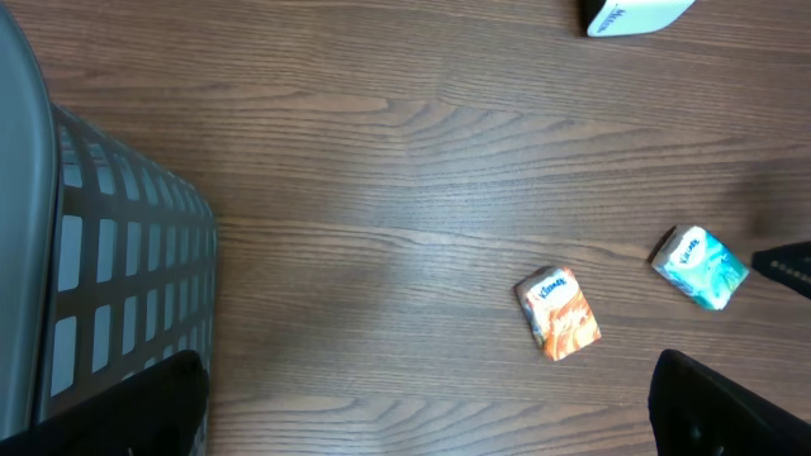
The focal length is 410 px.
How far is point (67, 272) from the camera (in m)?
0.145
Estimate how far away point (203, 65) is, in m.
0.379
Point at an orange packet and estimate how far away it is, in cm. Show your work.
Location: (559, 314)
Opposite edges: (537, 272), (576, 350)
Span in pixels = √((576 − 537)² + (350 − 272)²) = 87 px
Real span ≈ 7.9 cm
Distance = focal length × real span ÷ span in pixels = 410 × 7.9 ÷ 87 = 37.2 cm
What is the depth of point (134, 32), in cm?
37.5
